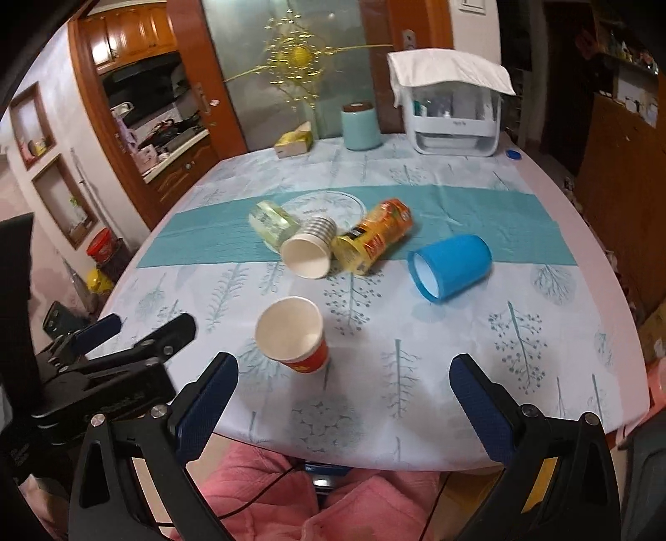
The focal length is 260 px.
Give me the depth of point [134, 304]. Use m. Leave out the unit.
0.483
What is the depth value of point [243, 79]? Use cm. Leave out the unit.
73.7
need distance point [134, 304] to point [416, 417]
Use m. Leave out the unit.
0.661
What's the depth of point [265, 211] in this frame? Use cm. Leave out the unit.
47.4
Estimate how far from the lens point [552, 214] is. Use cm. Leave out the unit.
45.2
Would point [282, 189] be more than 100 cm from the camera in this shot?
no
